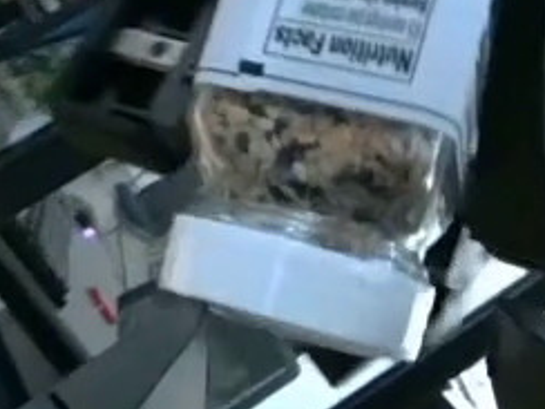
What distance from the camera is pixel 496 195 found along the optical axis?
14.3 cm

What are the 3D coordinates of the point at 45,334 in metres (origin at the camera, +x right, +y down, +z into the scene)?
(-0.332, 0.190, 1.069)

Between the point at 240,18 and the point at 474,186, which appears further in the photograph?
the point at 474,186

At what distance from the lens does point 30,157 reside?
0.531 meters

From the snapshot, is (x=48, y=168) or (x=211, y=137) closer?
(x=211, y=137)

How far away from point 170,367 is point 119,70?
0.457 ft

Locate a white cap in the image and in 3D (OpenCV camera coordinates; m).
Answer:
[295, 289], at (0.004, 0.013, 0.111)

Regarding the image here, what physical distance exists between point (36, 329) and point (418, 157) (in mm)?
1041

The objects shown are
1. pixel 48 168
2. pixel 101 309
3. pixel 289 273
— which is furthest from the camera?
pixel 101 309

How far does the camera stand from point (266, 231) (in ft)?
0.368

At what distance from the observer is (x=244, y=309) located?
4.40 inches

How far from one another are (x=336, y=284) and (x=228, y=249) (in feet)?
0.057

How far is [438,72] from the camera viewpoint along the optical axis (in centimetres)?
10.6

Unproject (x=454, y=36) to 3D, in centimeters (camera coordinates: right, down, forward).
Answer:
(2.7, -2.5, 10.6)

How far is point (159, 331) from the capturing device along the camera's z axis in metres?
0.091

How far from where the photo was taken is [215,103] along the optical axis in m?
0.116

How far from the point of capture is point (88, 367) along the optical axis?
0.080 metres
